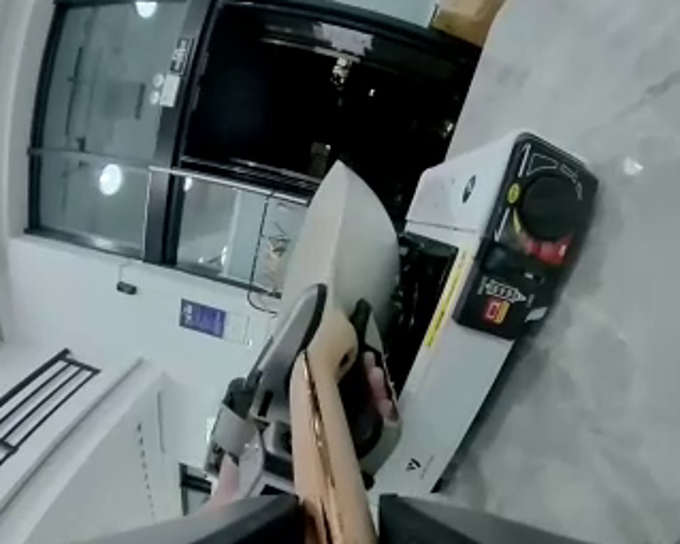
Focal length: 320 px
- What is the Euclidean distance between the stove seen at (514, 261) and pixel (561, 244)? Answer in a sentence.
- The vector from the stove seen at (514, 261) to pixel (561, 244) has a length of 3.8 centimeters.
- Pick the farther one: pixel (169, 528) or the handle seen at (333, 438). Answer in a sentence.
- Comparing how far pixel (169, 528) and the handle seen at (333, 438) are from the camera, the farther is the handle seen at (333, 438).
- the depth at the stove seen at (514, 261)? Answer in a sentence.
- Seen from the camera, the stove seen at (514, 261) lies at a depth of 20.3 centimeters.
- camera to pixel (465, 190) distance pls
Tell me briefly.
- The distance between the lens and pixel (465, 190) is 26.1 centimeters.
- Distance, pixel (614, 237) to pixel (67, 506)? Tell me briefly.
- The distance of pixel (614, 237) from pixel (67, 506) is about 322.3 centimeters.
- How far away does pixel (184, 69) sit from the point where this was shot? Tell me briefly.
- Pixel (184, 69) appears at a camera distance of 247.8 centimeters.
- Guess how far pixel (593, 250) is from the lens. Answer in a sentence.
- As far as I can tell, pixel (593, 250) is 19.9 centimeters from the camera.
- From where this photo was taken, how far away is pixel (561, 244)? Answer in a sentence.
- From where the picture was taken, pixel (561, 244) is about 20.2 centimeters away.
